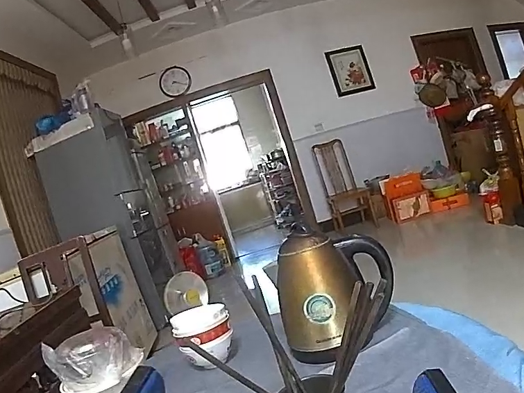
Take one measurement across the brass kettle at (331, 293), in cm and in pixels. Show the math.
Real size ~ 21.8 cm
Opposite edges: (318, 363), (342, 237)
Size in the image = sqrt((342 - 318)**2 + (363 - 237)**2) = 128 px
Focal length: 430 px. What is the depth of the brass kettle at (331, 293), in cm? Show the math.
Depth = focal length * real size / size in the image = 430 * 21.8 / 128 = 73.2 cm
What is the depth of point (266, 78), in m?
4.604
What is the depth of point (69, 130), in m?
2.848
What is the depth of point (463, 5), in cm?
454.2
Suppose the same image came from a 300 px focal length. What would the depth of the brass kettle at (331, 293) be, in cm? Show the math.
Depth = focal length * real size / size in the image = 300 * 21.8 / 128 = 51.1 cm
